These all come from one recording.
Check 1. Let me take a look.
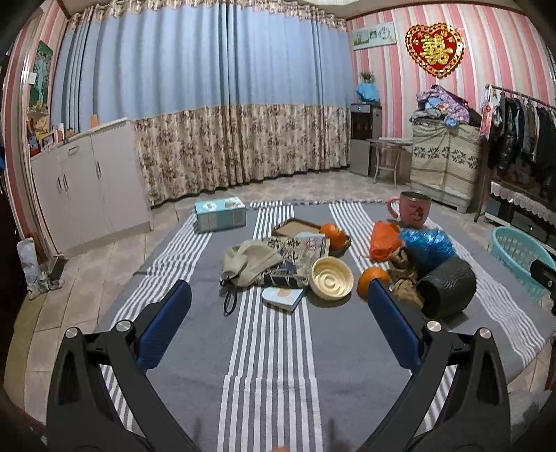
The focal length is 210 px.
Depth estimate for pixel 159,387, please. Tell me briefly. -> Somewhere near 5.5 in.
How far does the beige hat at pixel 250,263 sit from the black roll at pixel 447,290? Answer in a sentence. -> That's roughly 10.6 in.
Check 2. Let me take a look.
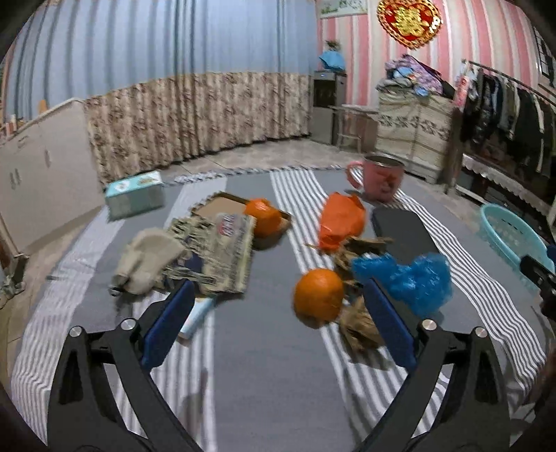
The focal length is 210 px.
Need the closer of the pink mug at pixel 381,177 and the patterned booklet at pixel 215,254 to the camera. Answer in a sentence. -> The patterned booklet is closer to the camera.
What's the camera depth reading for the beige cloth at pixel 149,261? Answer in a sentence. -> I'd say 7.6 in.
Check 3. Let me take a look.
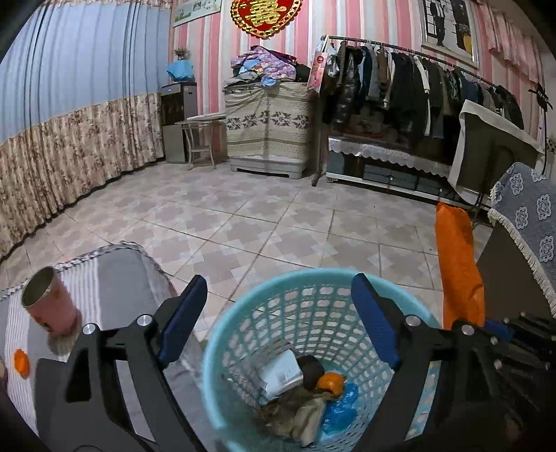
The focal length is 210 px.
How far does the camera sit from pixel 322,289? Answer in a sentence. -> Pixel 322,289 sits about 10.1 in away.
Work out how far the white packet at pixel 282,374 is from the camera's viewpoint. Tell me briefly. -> Estimated at 10.0 in.
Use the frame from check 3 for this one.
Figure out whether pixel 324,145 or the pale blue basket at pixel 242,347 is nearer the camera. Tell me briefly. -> The pale blue basket at pixel 242,347, I think.
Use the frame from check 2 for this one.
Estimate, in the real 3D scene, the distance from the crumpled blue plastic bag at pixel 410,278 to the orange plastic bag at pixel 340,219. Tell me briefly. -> Around 5.5 in, point to point.
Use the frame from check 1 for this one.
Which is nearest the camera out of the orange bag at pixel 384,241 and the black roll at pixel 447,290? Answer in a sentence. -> It's the black roll.
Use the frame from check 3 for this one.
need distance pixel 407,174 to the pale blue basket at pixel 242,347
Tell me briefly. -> approx 75.0 in
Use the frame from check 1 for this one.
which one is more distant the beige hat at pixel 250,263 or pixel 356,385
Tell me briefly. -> The beige hat at pixel 250,263, by depth.
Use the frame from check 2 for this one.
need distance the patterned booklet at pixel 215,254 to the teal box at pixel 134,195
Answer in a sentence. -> I get 8.5 in.
